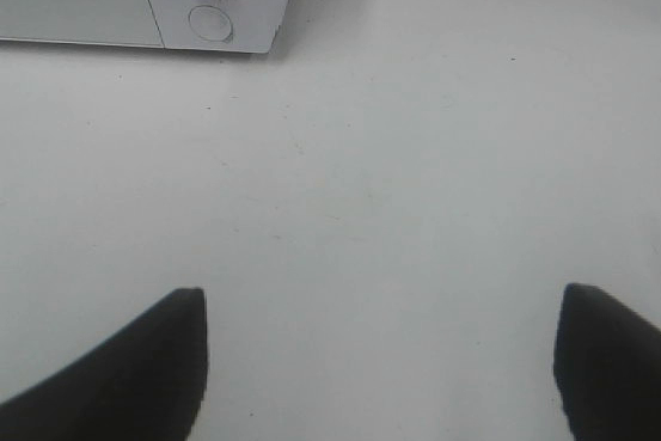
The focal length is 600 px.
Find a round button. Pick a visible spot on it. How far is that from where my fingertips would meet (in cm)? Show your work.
Where the fingertips would meet: pixel (383, 329), depth: about 12.0 cm
Round button: pixel (210, 23), depth: about 50.1 cm
Ahead = object depth - fingertip depth = 50.1 - 12.0 = 38.1 cm
Right of the fingertips: about -14.3 cm
Down from the fingertips: about -15.7 cm
Straight-line distance = sqrt(ahead^2 + right^2 + down^2) = sqrt(38.1^2 + (-14.3)^2 + (-15.7)^2) = 43.6 cm
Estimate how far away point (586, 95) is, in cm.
52.1
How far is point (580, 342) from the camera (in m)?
0.109
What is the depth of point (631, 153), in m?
0.478
